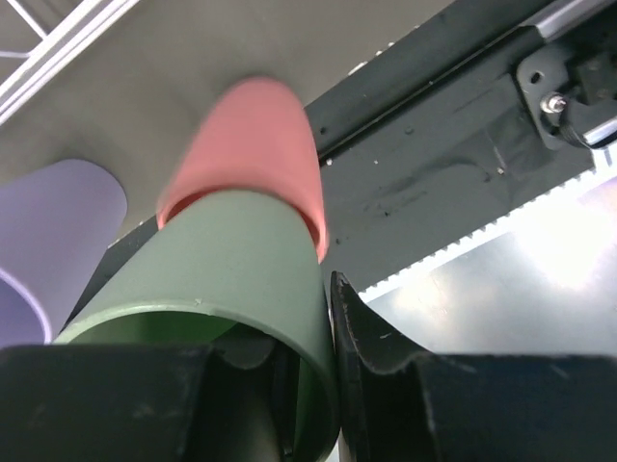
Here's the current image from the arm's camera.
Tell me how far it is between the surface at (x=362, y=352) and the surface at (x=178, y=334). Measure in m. 0.094m.
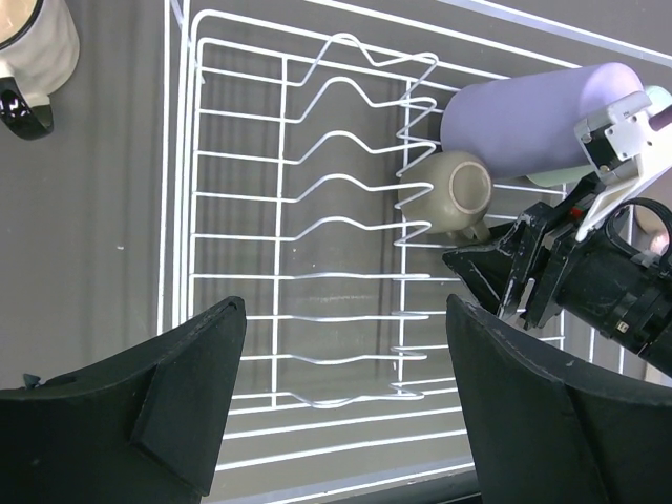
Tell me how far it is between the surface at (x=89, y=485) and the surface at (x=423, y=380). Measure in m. 0.354m.
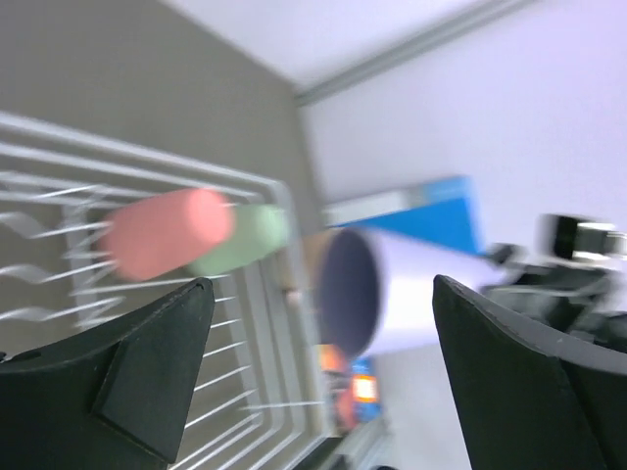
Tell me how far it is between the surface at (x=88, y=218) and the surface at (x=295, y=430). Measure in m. 0.413m.
